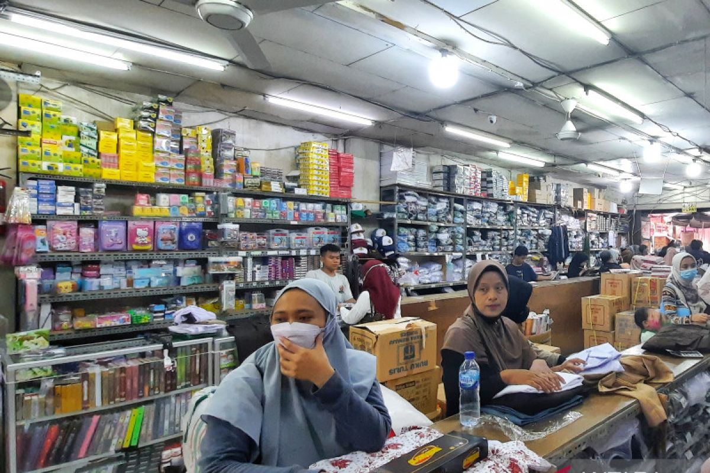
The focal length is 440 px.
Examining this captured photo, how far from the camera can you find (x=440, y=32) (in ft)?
12.7

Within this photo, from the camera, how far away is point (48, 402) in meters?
2.71

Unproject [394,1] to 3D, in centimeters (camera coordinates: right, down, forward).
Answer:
(30, -179, 334)

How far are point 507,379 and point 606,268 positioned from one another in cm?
635

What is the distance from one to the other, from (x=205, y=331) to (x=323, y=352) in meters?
2.32

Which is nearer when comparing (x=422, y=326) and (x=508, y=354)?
(x=508, y=354)

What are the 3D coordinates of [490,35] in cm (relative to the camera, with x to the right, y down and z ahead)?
(120, -179, 390)

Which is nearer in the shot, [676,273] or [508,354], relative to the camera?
[508,354]

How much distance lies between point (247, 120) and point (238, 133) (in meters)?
0.24

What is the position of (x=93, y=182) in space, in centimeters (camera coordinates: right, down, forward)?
(-257, -53, 431)

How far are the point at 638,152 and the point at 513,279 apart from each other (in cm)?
751

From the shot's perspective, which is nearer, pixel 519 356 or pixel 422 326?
pixel 519 356

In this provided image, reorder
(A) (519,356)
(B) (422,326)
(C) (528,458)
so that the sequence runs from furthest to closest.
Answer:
(B) (422,326) → (A) (519,356) → (C) (528,458)

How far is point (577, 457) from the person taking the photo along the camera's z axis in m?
1.82

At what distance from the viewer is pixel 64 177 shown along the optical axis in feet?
13.4

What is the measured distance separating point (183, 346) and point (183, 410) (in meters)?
0.48

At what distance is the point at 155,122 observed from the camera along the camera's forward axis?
4.66 meters

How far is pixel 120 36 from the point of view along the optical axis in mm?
3629

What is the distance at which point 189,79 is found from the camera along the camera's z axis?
4691mm

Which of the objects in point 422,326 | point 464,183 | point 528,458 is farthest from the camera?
point 464,183

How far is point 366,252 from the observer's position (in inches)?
255

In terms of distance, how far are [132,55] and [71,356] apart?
9.21 ft

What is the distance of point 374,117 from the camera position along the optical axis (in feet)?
20.3
